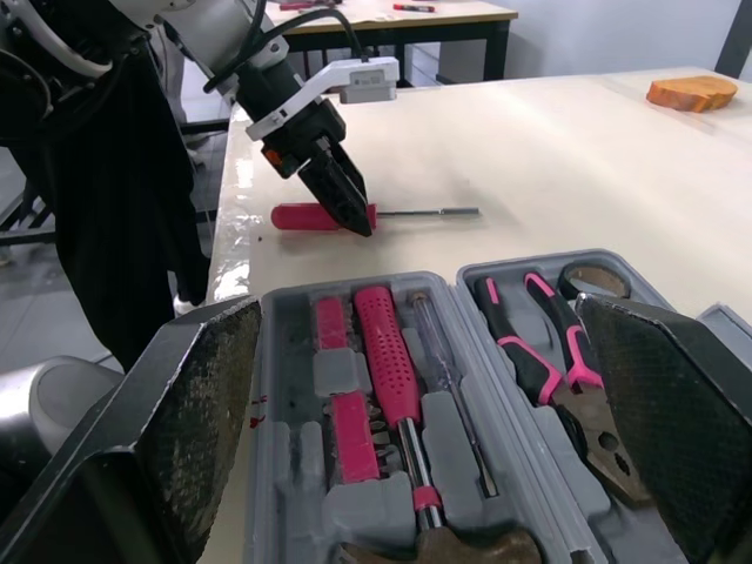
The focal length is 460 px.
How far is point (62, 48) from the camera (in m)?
0.275
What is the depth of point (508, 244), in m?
0.359
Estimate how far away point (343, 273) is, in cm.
33.7
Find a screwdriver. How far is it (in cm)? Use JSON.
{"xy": [288, 216], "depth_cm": 38.1}
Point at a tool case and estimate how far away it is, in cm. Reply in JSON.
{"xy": [303, 514], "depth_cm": 19.3}
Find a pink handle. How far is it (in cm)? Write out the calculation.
Location: (395, 384)
Edges: (367, 362), (406, 351)
Size in pixels = √((406 − 367)² + (362 − 351)²) = 41 px
Physical size ≈ 2.2 cm
Depth = focal length × physical size / size in pixels = 460 × 2.2 / 41 = 24.7 cm
